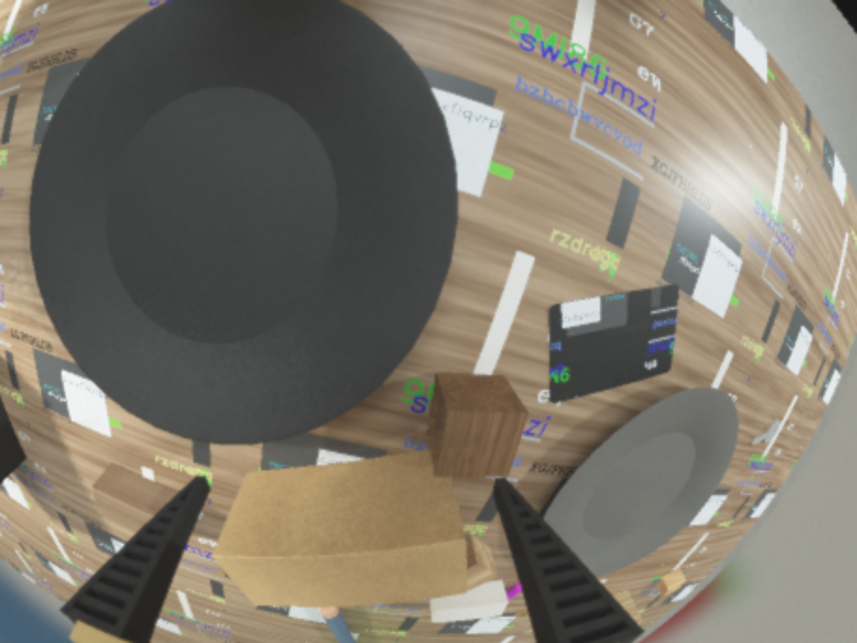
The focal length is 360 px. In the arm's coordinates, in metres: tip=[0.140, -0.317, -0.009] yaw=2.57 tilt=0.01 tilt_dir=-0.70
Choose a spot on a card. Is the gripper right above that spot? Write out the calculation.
Card: at (610, 340)
Spot straight below the gripper: (359, 380)
Gap right in the picture ≈ 0.128 m
Gap up in the picture ≈ 0.021 m
Picture right, in the arm's axes = (cos(yaw), sin(yaw)) = (cos(2.57), sin(2.57)) = (-0.841, 0.541)
Picture up, in the arm's axes = (-sin(yaw), cos(yaw)) = (-0.541, -0.841)
Move = gap right * picture right + gap up * picture up = 0.128 * (-0.841, 0.541) + 0.021 * (-0.541, -0.841) = (-0.119, 0.052) m
Target = tip + move = (0.140, -0.317) + (-0.119, 0.052) = (0.021, -0.265) m
Distance to move = sqrt((-0.119)^2 + 0.052^2) = 0.130 m
Lined up (within 0.02 m)? 0.130 >= 0.02, so no
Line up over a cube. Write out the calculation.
Cube: at (479, 563)
Spot straight below the gripper: (359, 380)
Gap right in the picture ≈ 0.070 m
Gap up in the picture ≈ -0.118 m
Picture right, in the arm's axes = (cos(yaw), sin(yaw)) = (cos(2.57), sin(2.57)) = (-0.841, 0.541)
Picture up, in the arm's axes = (-sin(yaw), cos(yaw)) = (-0.541, -0.841)
Move = gap right * picture right + gap up * picture up = 0.070 * (-0.841, 0.541) + (-0.118) * (-0.541, -0.841) = (0.005, 0.137) m
Target = tip + move = (0.140, -0.317) + (0.005, 0.137) = (0.145, -0.180) m
Distance to move = sqrt(0.005^2 + 0.137^2) = 0.137 m
Lined up before the move (within 0.02 m)? 0.137 >= 0.02, so no
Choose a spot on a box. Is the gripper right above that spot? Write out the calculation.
Box: at (345, 535)
Spot straight below the gripper: (359, 380)
Gap right in the picture ≈ -0.005 m
Gap up in the picture ≈ -0.048 m
Picture right, in the arm's axes = (cos(yaw), sin(yaw)) = (cos(2.57), sin(2.57)) = (-0.841, 0.541)
Picture up, in the arm's axes = (-sin(yaw), cos(yaw)) = (-0.541, -0.841)
Move = gap right * picture right + gap up * picture up = -0.005 * (-0.841, 0.541) + (-0.048) * (-0.541, -0.841) = (0.030, 0.038) m
Target = tip + move = (0.140, -0.317) + (0.030, 0.038) = (0.170, -0.279) m
Distance to move = sqrt(0.030^2 + 0.038^2) = 0.048 m
Lined up (within 0.02 m)? 0.048 >= 0.02, so no
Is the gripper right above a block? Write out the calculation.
Block: at (473, 424)
Spot straight below the gripper: (359, 380)
Gap right in the picture ≈ 0.047 m
Gap up in the picture ≈ -0.002 m
Picture right, in the arm's axes = (cos(yaw), sin(yaw)) = (cos(2.57), sin(2.57)) = (-0.841, 0.541)
Picture up, in the arm's axes = (-sin(yaw), cos(yaw)) = (-0.541, -0.841)
Move = gap right * picture right + gap up * picture up = 0.047 * (-0.841, 0.541) + (-0.002) * (-0.541, -0.841) = (-0.038, 0.027) m
Target = tip + move = (0.140, -0.317) + (-0.038, 0.027) = (0.102, -0.290) m
Distance to move = sqrt((-0.038)^2 + 0.027^2) = 0.047 m
Lined up (within 0.02 m)? 0.047 >= 0.02, so no
